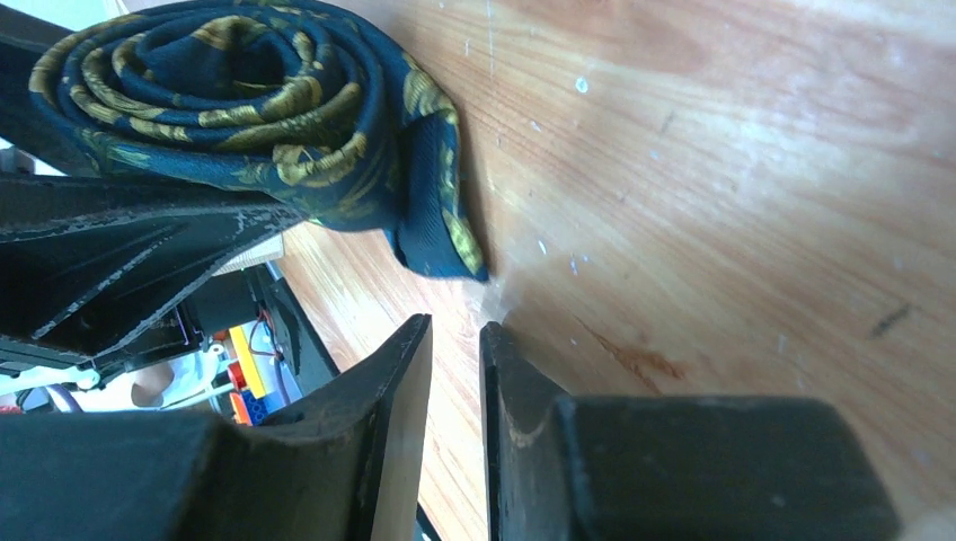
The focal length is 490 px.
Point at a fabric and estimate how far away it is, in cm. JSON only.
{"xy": [257, 106], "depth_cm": 11.7}
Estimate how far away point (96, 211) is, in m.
0.117
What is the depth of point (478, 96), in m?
0.125
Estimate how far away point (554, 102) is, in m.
0.105
